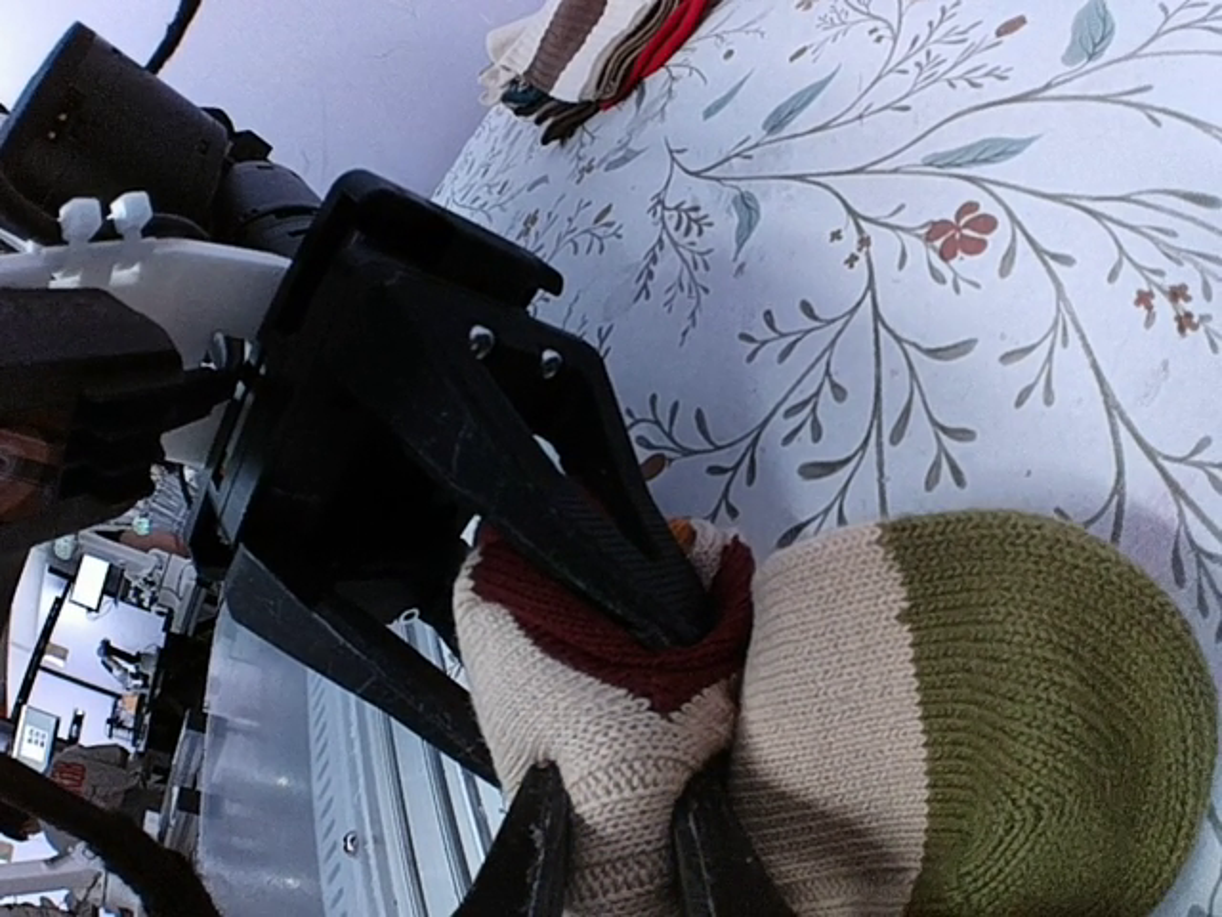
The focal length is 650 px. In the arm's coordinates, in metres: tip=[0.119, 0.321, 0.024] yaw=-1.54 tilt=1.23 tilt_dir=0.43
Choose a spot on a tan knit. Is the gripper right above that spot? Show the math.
Tan knit: pixel (829, 791)
Going straight down, the gripper lands at: (622, 787)
Error right in the image ≈ 0.031 m
Error up in the image ≈ -0.005 m
Image right, in the arm's axes = (cos(yaw), sin(yaw)) = (cos(-1.54), sin(-1.54)) = (0.031, -1.000)
Image up, in the arm's axes = (-sin(yaw), cos(yaw)) = (1.000, 0.031)
Move = error right × image right + error up × image up = 0.031 × (0.031, -1.000) + (-0.005) × (1.000, 0.031) = (-0.004, -0.031) m
Goal = tip + move = (0.119, 0.321) + (-0.004, -0.031) = (0.115, 0.290) m
Distance to move = √((-0.004)² + (-0.031)²) = 0.031 m
Lined up (within 0.02 m)? 0.031 ≥ 0.02, so no
